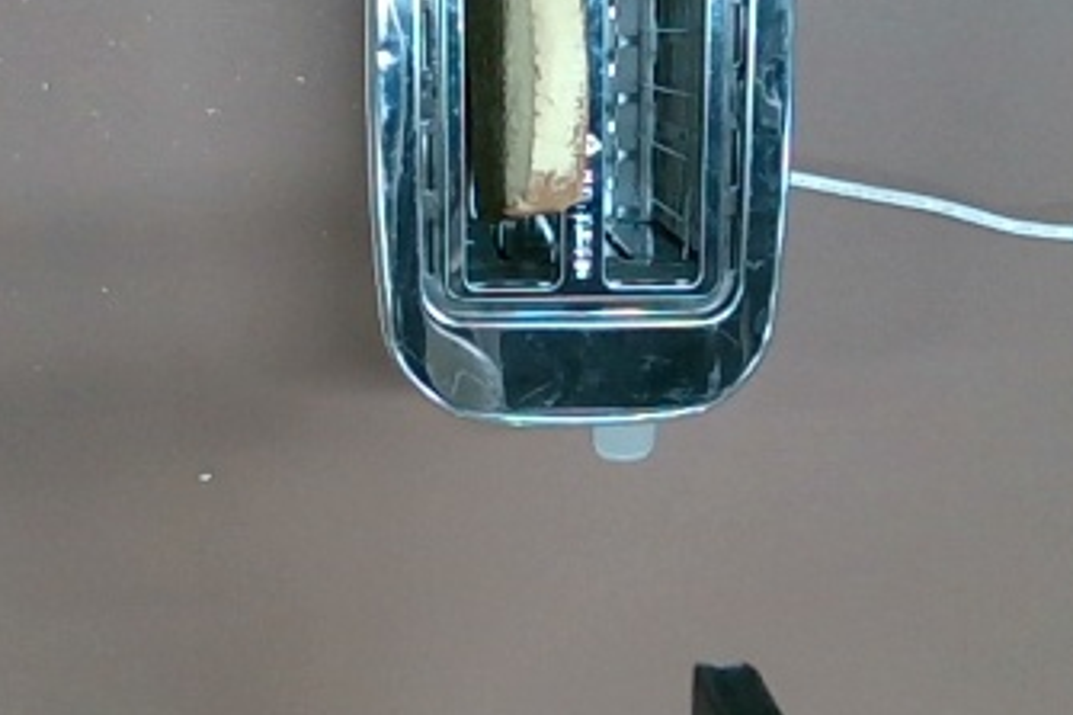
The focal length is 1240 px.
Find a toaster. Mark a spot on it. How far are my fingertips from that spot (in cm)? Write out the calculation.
Where the fingertips would meet: pixel (329, 691), depth ≈ 16.4 cm
Toaster: pixel (587, 91), depth ≈ 44.5 cm
Forward = object depth − fingertip depth = 44.5 − 16.4 = 28.1 cm
Right of the fingertips ≈ 7.4 cm
Down from the fingertips ≈ -11.3 cm
Straight-line distance = √(forward² + right² + down²) = √(28.1² + 7.4² + (-11.3)²) = 31.2 cm
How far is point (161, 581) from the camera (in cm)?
67.7
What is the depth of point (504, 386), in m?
0.47
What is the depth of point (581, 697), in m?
0.69
